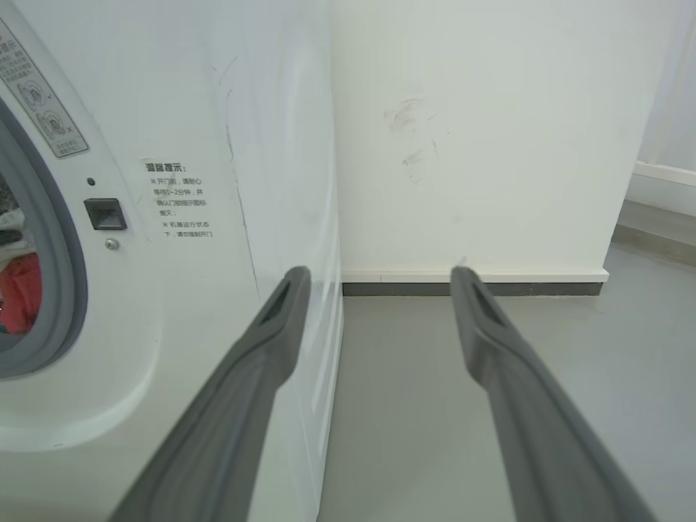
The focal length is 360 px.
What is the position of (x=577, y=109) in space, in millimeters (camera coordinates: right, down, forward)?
(485, -321, 715)

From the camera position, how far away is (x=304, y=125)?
40.9 centimetres

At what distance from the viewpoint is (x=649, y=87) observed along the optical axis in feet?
2.229

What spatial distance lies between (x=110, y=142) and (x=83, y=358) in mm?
219

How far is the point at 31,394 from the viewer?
0.358 metres

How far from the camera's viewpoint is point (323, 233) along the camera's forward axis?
559 mm

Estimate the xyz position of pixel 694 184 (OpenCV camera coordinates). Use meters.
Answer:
(1.177, -0.261, 1.100)

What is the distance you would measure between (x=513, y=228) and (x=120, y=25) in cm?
84.8

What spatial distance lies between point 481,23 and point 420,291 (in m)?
0.620

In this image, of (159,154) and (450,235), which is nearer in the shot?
(159,154)

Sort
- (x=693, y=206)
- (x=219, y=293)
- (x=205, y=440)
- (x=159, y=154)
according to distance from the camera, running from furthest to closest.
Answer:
1. (x=693, y=206)
2. (x=219, y=293)
3. (x=159, y=154)
4. (x=205, y=440)

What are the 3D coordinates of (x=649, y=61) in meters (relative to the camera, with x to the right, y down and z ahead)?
(0.610, -0.405, 0.658)

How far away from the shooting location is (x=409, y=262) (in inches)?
36.42

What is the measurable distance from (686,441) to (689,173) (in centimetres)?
100.1

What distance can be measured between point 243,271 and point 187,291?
4.4 centimetres

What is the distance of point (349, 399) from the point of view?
69.9cm

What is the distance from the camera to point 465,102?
2.401 feet

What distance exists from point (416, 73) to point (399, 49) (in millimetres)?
56

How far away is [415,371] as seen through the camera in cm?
74.3

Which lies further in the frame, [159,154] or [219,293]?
[219,293]

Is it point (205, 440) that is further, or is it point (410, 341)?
point (410, 341)

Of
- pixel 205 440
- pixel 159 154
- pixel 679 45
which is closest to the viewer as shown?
pixel 205 440

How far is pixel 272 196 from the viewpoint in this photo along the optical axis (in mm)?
283
